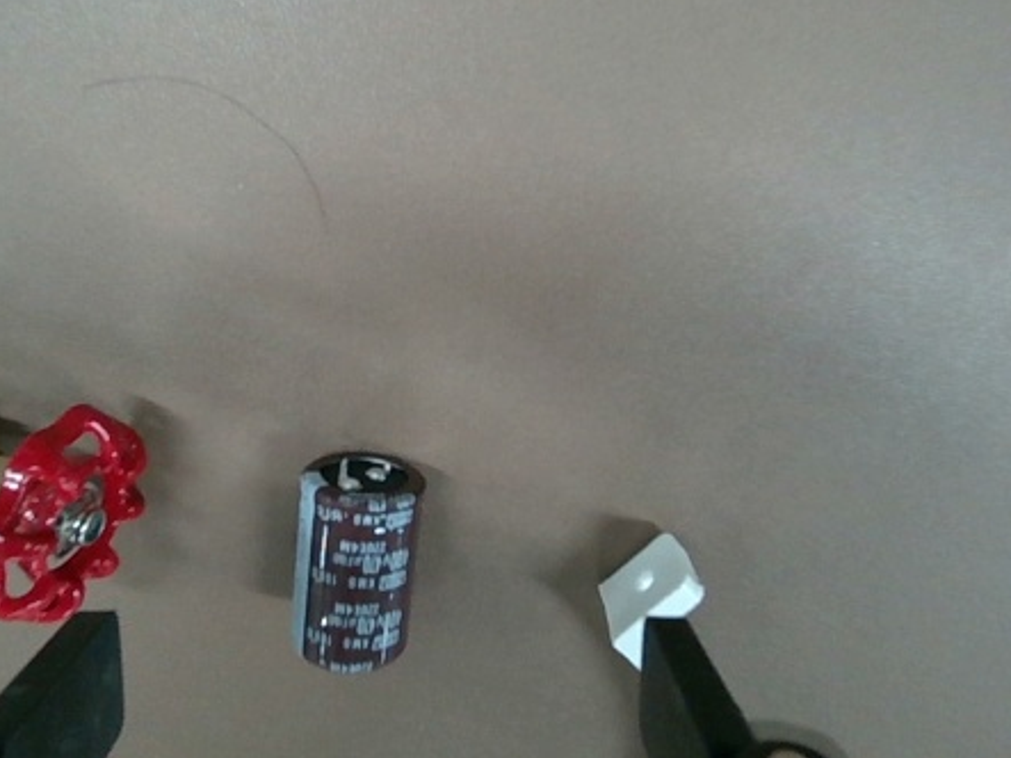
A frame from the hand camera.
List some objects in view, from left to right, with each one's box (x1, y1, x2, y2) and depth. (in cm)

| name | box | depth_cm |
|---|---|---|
| brown cylindrical capacitor | [294, 452, 424, 674] | 20.3 |
| white plastic part | [598, 534, 705, 669] | 21.9 |

